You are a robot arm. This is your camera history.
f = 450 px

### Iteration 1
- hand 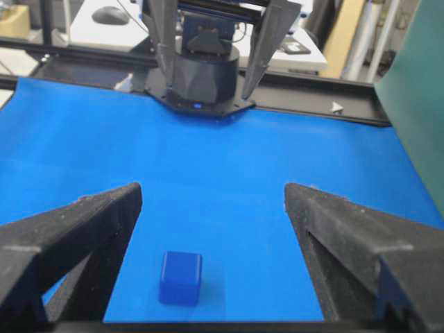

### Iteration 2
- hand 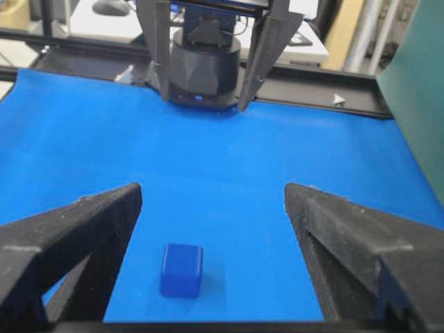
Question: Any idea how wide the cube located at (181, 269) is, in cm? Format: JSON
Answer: {"value_cm": 3.9}

